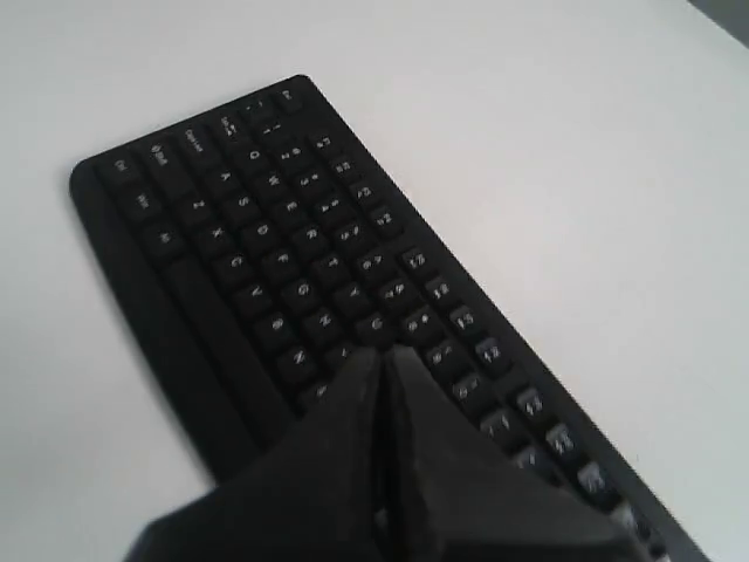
Input: How far forward is the keyboard near x=261, y=251, measured from the fingertips along where the gripper points? Tell me briefly.
Output: That'd be 153 millimetres.
Input: Should the TCP slide left or right to align with the keyboard near x=261, y=251? Tell me briefly.
Output: Easy: left.
